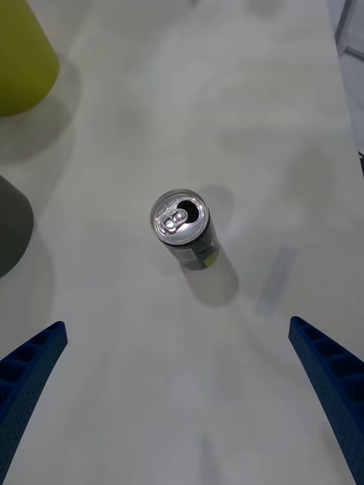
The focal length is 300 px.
The estimated depth of the can from the camera is 25.8 centimeters.
Edge to edge, the can spans 4.8 centimeters.
